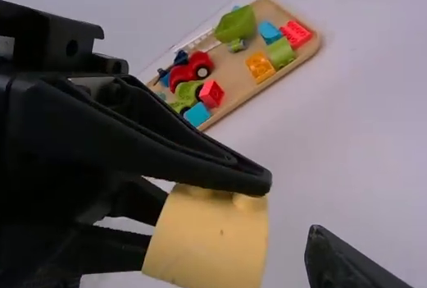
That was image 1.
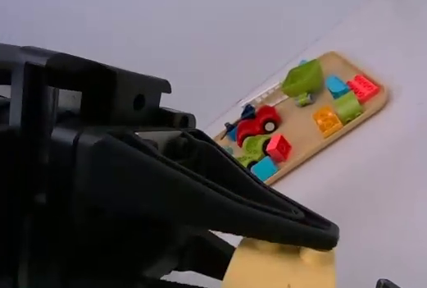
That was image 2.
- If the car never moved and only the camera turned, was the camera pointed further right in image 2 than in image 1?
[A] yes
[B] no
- B
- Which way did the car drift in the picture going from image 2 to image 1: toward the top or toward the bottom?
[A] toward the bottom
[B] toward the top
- B
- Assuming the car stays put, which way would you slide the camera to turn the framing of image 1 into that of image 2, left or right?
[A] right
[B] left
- B
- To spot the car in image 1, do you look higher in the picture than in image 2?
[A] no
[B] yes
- B
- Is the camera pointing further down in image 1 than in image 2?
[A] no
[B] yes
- B
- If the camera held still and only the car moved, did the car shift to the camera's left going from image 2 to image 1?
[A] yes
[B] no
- A
